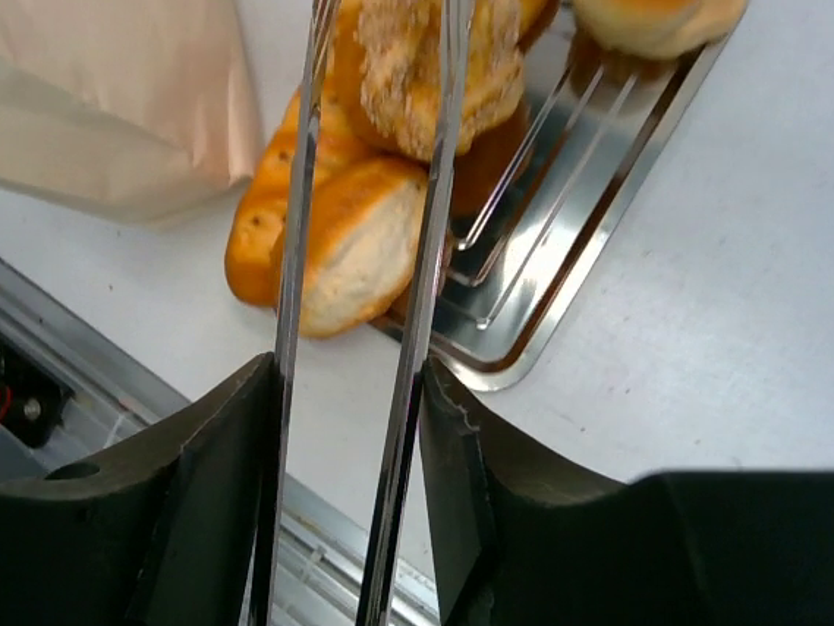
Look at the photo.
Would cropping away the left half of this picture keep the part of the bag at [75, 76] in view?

No

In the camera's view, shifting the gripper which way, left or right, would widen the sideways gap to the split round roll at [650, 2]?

Left

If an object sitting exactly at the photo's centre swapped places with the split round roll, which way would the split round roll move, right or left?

Left

